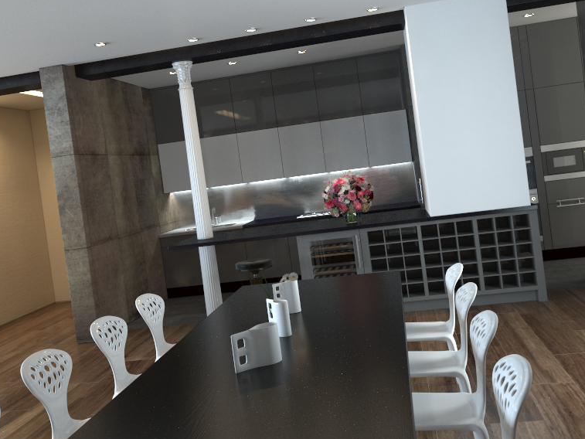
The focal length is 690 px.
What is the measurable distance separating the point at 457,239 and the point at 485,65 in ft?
5.59

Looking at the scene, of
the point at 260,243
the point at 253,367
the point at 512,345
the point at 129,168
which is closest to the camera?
the point at 253,367

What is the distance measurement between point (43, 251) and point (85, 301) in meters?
3.42

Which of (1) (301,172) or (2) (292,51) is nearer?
(2) (292,51)

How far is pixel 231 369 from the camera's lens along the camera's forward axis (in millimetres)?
3031

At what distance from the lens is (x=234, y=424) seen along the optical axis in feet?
7.72

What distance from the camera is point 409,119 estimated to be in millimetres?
9087

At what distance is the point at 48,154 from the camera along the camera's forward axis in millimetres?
10344

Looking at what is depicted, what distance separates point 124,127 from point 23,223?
2461 millimetres

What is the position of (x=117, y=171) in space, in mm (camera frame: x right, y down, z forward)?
(-2147, -581, 8293)

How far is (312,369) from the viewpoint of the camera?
289 centimetres

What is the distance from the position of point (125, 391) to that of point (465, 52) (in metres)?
4.96

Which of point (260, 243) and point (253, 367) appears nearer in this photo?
point (253, 367)

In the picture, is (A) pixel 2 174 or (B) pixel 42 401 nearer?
(B) pixel 42 401

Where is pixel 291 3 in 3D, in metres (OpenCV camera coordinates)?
(-0.01, -1.87, 5.87)

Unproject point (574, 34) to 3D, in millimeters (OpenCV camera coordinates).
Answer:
(3491, -2295, 8541)

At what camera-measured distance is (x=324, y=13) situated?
644 centimetres

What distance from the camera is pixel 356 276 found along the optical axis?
5064mm

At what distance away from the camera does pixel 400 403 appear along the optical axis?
2365mm

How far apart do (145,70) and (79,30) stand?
1859 mm

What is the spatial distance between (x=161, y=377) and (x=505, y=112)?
4722mm

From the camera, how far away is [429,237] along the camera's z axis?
22.6 ft

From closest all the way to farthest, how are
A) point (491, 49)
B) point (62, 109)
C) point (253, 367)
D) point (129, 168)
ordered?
point (253, 367) < point (491, 49) < point (62, 109) < point (129, 168)
